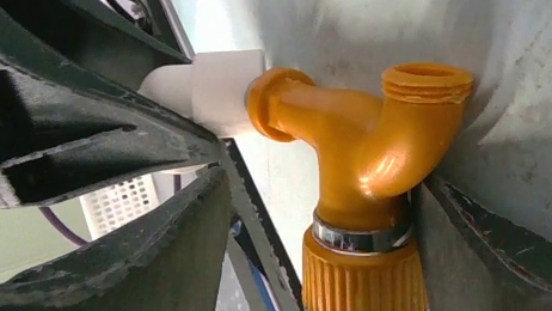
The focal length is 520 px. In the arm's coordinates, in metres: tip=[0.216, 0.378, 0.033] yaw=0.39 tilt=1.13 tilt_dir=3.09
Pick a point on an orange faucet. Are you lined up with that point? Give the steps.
Orange faucet: at (379, 140)
Where the gripper would land, going straight down: (322, 175)
Gap right in the image ≈ 0.018 m
Gap up in the image ≈ 0.020 m
Image right, in the arm's axes = (cos(yaw), sin(yaw)) = (cos(0.39), sin(0.39)) = (0.925, 0.380)
Image up, in the arm's axes = (-sin(yaw), cos(yaw)) = (-0.380, 0.925)
Move = gap right × image right + gap up × image up = 0.018 × (0.925, 0.380) + 0.020 × (-0.380, 0.925) = (0.009, 0.025) m
Goal = tip + move = (0.216, 0.378) + (0.009, 0.025) = (0.225, 0.403) m
Length of the move = √(0.009² + 0.025²) = 0.027 m
Lined up (within 0.02 m)? 0.027 ≥ 0.02, so no
